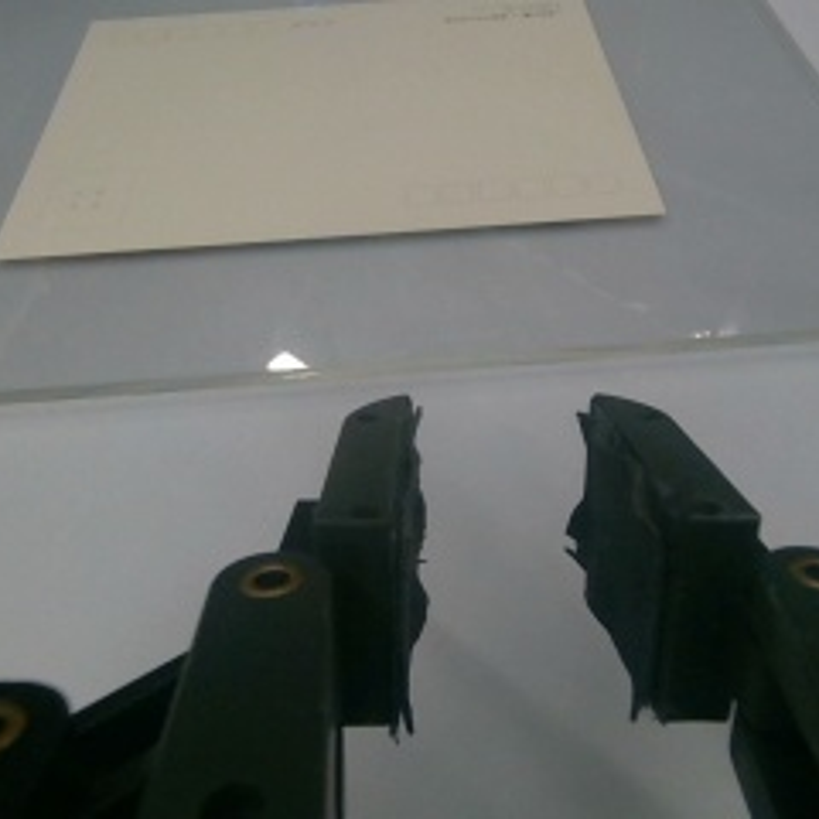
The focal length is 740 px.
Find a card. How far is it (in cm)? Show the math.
Pixel: (329, 131)
Edge pixels: (38, 142), (620, 102)
Apparent size = sqrt((620 - 38)**2 + (142 - 102)**2) = 583 px
True size ~ 18.9 cm
Depth = focal length * true size / apparent size = 740 * 18.9 / 583 = 24.0 cm
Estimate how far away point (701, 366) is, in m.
0.175
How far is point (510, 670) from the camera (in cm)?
13.5
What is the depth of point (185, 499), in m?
0.158
